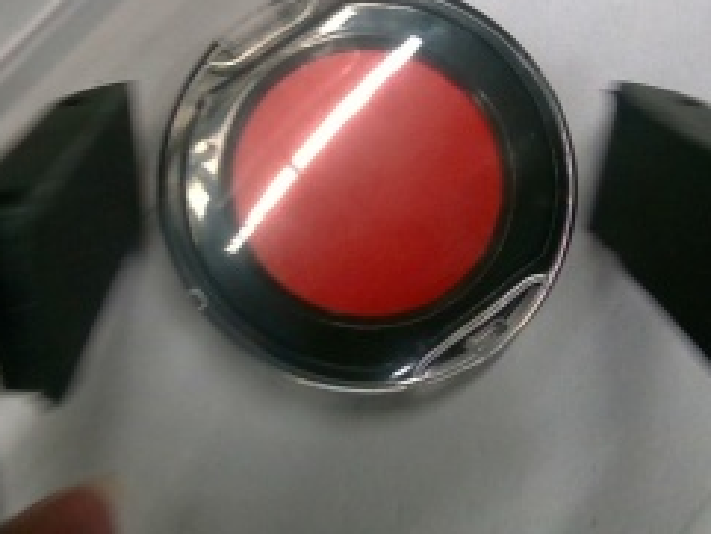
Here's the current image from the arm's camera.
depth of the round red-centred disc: 9.7 centimetres
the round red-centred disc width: 4.0 centimetres
